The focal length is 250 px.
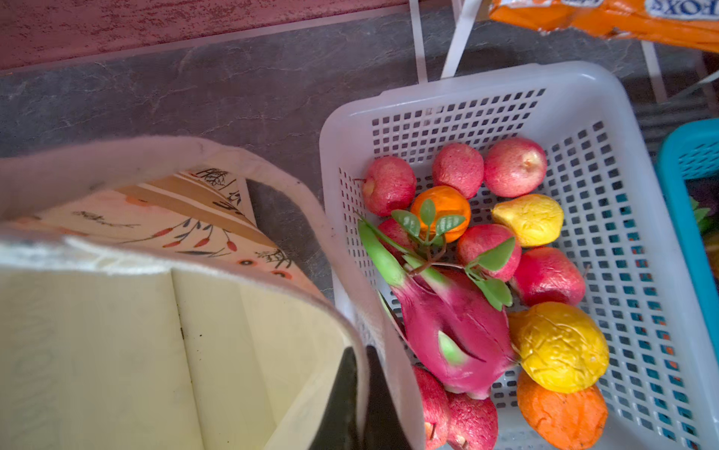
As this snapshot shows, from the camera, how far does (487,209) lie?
279 millimetres

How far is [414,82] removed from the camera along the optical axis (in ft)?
1.115

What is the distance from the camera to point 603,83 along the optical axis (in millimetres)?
215

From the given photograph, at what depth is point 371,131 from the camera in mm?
244

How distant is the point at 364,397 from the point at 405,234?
190mm

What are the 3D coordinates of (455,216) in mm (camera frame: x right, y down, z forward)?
(90, -8, 239)

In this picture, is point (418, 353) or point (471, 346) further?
point (418, 353)

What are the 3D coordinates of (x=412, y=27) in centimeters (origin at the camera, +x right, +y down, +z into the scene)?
(7.4, -26.1, 35.1)

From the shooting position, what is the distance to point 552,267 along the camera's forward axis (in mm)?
240

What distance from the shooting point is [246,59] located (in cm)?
36.4

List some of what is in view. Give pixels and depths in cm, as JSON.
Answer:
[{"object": "white perforated plastic basket", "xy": [487, 81], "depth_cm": 22.2}, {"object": "round yellow fruit", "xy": [560, 346], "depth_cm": 20.3}]

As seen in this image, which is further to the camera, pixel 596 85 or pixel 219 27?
pixel 219 27

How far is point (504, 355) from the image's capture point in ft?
0.699

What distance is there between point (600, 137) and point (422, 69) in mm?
214

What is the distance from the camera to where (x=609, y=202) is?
226mm

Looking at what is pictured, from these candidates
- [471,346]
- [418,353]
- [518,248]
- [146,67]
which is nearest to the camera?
[471,346]

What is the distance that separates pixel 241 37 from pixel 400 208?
1.147ft

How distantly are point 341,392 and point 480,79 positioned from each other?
0.250 m
